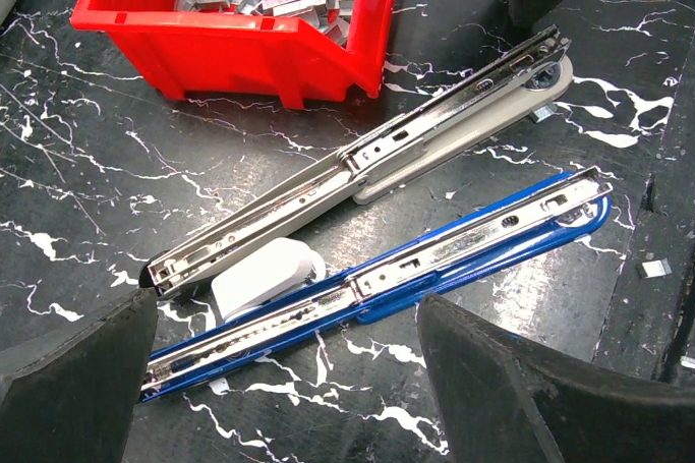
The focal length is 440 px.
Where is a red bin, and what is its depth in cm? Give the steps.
Pixel: (196, 51)
Opposite edges: (124, 54), (384, 54)
Size in pixels = 384 − 124 = 260 px
True size ≈ 16.3 cm
Depth = focal length × true size ÷ size in pixels = 440 × 16.3 ÷ 260 = 27.6 cm
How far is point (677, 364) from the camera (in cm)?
22.1
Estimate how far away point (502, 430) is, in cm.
9.1
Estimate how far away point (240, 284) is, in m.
0.237
